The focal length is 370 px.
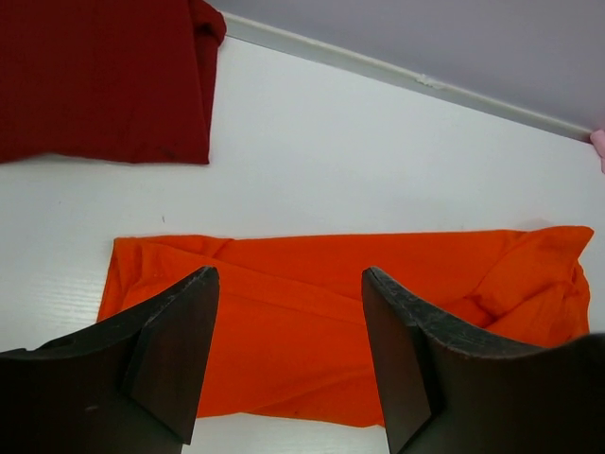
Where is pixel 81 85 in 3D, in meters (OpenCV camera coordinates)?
(-0.213, -0.140, 0.350)

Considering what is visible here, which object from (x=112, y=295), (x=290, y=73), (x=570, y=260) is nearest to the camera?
(x=112, y=295)

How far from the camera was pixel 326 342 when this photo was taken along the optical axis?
378 millimetres

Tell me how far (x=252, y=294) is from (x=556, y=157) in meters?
0.528

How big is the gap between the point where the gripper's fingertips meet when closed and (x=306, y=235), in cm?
25.8

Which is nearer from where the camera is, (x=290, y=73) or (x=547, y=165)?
(x=290, y=73)

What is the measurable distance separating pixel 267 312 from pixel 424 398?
30.3 centimetres

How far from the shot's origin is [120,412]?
0.071 metres

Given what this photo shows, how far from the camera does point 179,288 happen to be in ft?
0.380

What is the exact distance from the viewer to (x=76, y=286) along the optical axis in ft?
1.086

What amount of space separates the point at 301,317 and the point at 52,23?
37.4 cm

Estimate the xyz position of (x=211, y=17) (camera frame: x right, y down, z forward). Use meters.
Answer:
(-0.105, -0.240, 0.409)

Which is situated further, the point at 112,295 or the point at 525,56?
the point at 525,56

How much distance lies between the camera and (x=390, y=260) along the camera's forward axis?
42.7 centimetres

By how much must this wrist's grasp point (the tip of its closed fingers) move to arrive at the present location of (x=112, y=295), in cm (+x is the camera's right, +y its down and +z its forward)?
(-16.8, 4.1, 18.3)

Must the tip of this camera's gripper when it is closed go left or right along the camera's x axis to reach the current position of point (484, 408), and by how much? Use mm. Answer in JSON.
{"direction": "right", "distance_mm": 33}

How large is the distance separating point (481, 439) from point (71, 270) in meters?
0.366

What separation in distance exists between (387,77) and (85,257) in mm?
435

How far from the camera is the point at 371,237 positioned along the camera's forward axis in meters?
0.429

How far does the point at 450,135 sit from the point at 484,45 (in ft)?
0.391

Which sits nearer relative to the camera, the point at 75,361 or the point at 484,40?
the point at 75,361

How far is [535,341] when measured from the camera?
17.35 inches

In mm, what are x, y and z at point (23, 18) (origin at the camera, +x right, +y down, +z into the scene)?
(-266, -201, 346)

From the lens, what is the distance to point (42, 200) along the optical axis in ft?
1.115

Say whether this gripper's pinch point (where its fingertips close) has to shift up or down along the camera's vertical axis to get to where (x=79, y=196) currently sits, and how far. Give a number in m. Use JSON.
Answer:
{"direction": "up", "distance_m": 0.051}

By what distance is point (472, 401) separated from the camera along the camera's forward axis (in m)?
0.056

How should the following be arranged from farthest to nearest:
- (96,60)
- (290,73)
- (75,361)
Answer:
(290,73) → (96,60) → (75,361)
